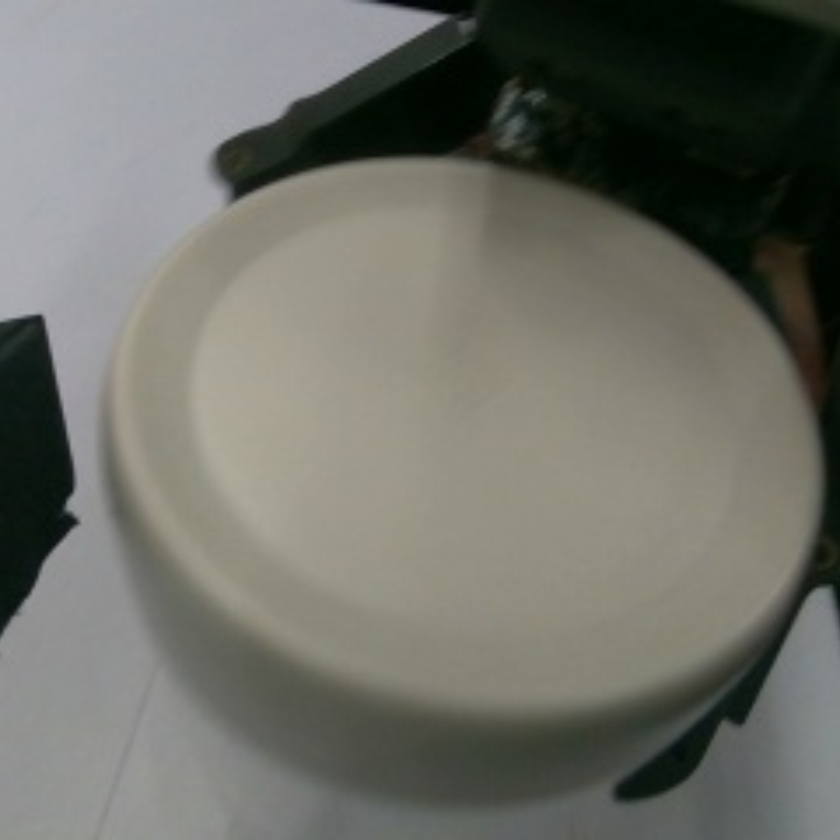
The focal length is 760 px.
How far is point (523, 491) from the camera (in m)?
0.08
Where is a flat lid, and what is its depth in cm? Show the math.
Position in the image: (456, 474)
Endpoints: (113, 481), (820, 481)
Apparent size = 820 − 113 = 707 px
Actual size ≈ 7.1 cm
Distance from the camera = focal length × actual size / apparent size = 760 × 7.1 / 707 = 7.6 cm
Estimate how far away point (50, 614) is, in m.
0.21
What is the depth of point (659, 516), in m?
0.07
